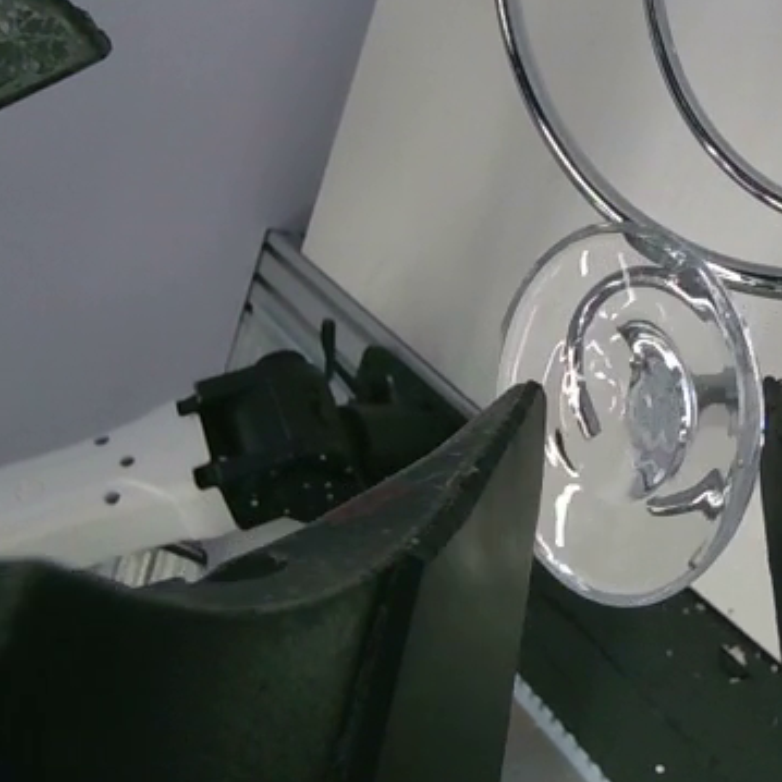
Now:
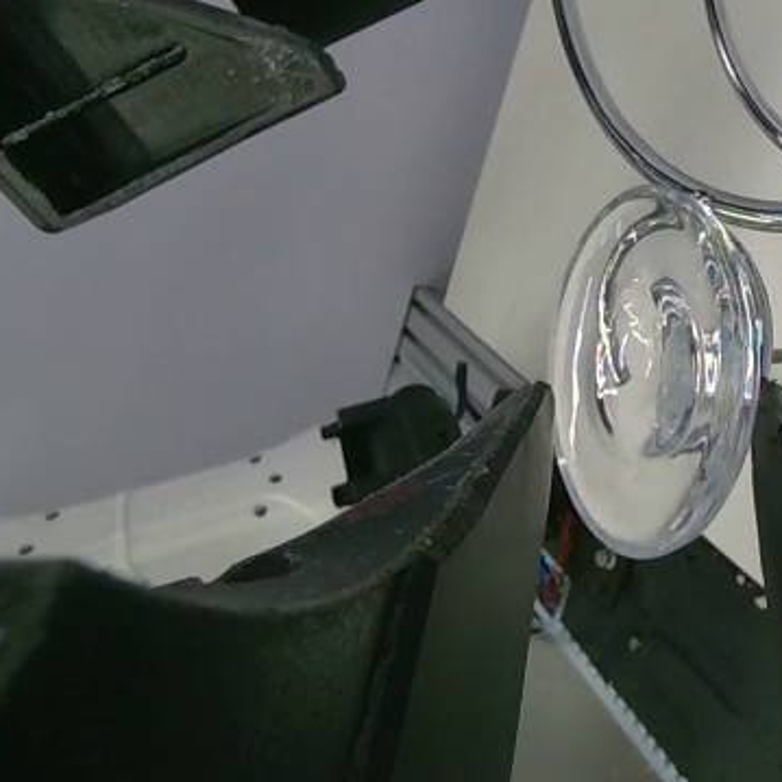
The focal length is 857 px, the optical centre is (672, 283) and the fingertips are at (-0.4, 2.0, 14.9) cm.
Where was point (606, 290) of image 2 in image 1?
[581, 329]
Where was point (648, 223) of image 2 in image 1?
[635, 275]
